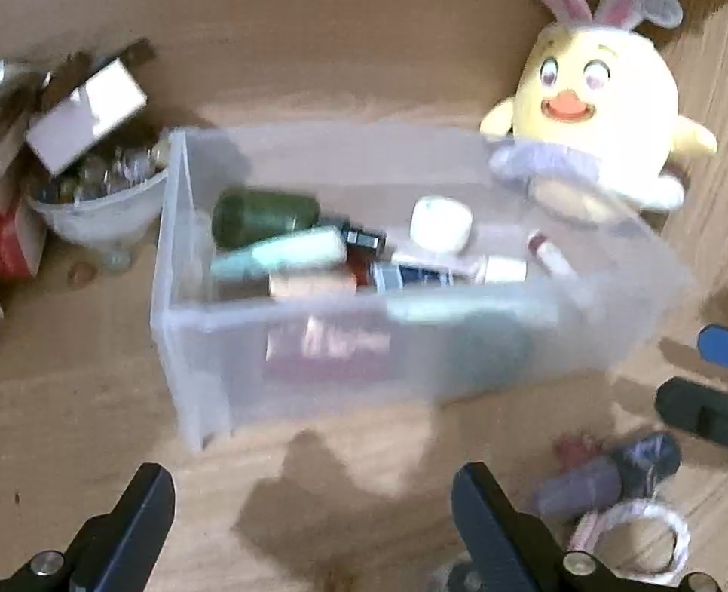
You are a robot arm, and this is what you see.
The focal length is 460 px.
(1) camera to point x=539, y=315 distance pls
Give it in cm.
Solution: About 18.7 cm.
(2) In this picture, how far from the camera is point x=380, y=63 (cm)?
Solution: About 35.5 cm.
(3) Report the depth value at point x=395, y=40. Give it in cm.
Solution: About 34.4 cm.
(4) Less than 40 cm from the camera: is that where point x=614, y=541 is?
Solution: Yes.
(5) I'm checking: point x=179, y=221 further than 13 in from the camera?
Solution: No.
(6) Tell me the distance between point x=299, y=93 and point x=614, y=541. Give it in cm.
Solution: About 36.4 cm.
